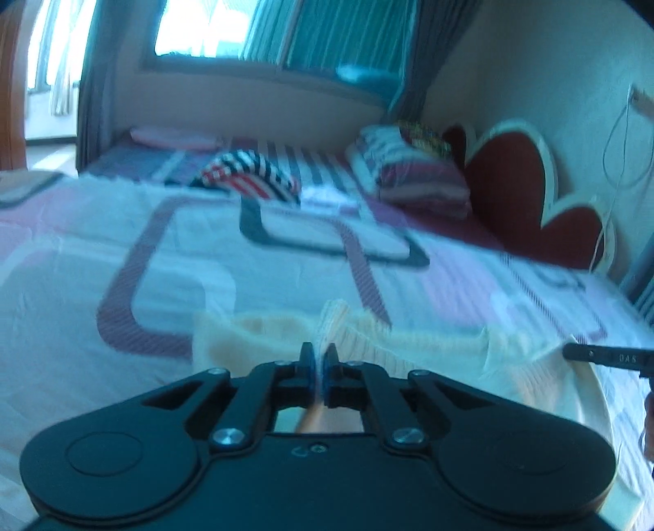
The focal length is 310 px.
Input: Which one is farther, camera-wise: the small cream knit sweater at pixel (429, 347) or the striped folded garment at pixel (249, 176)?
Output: The striped folded garment
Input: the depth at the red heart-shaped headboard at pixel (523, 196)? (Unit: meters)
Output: About 1.167 meters
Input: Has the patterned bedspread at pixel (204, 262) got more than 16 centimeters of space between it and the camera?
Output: Yes
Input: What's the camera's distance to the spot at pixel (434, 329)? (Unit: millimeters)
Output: About 288 millimeters
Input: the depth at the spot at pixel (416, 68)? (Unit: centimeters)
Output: About 145.9 centimeters
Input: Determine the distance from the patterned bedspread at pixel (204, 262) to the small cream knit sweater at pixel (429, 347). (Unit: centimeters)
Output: About 22.5 centimeters
